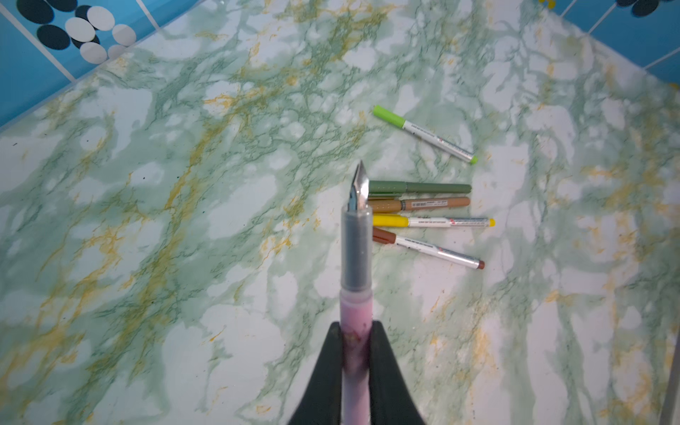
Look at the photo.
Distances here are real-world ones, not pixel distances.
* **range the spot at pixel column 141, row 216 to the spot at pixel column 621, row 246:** 21.3 in
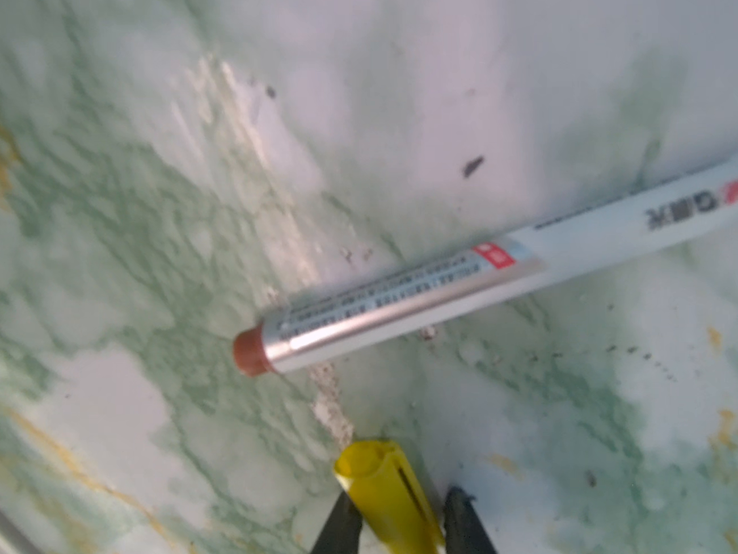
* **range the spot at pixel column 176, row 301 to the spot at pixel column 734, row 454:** 5.0 in
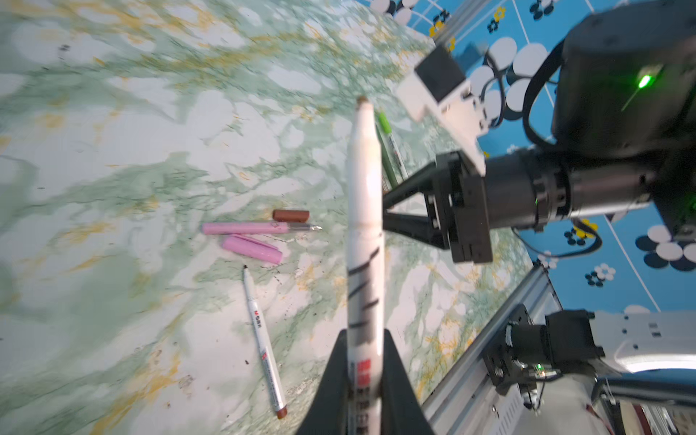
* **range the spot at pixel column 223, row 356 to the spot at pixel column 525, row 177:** 11.1 in
